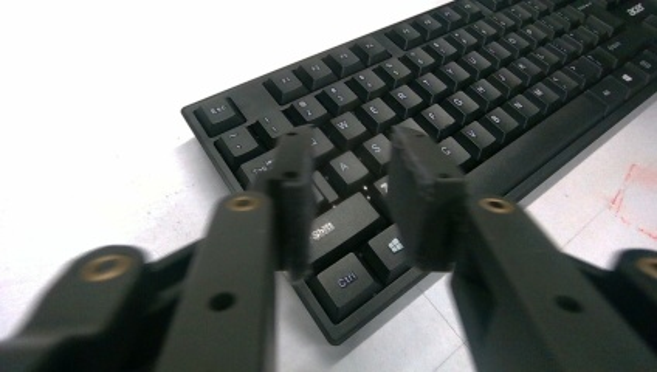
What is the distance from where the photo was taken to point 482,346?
0.068 metres

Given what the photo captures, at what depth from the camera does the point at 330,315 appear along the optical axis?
4.70 inches

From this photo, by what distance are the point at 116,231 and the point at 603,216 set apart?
9.10 inches

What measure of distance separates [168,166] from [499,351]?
15.5cm

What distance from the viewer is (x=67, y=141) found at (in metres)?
0.166

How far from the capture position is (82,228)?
0.143 m

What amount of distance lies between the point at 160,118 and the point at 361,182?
114 mm

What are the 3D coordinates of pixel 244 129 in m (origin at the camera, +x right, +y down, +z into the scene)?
(-0.039, -0.026, 0.154)

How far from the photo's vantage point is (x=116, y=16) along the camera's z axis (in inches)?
8.72

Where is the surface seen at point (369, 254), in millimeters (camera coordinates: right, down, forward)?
(16, 27, 130)

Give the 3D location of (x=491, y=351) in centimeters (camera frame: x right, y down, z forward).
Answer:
(3.1, 3.2, 6.4)

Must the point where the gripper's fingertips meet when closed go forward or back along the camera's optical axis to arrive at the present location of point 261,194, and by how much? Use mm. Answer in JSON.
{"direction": "back", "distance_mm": 27}

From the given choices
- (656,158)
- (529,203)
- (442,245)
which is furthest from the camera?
(656,158)

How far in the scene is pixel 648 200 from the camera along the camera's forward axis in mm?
175

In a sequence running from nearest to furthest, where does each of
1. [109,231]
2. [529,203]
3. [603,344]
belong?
[603,344] → [109,231] → [529,203]

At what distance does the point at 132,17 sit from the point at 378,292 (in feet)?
0.768

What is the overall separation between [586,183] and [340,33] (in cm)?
17.5

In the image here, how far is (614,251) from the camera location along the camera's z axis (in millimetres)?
157

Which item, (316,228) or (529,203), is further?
(529,203)

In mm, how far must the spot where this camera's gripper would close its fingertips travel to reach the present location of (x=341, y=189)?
37

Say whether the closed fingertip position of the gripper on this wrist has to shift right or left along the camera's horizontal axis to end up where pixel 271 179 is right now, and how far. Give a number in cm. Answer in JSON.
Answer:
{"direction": "left", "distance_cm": 1.9}

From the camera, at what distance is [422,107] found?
174 mm

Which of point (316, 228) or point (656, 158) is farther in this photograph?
point (656, 158)

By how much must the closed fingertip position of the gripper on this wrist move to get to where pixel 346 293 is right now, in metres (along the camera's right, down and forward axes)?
(0.002, 0.043, 0.012)

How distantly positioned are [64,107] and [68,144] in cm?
2.7

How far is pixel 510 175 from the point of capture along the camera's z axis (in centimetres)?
15.5

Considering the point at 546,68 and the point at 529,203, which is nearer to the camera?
the point at 529,203
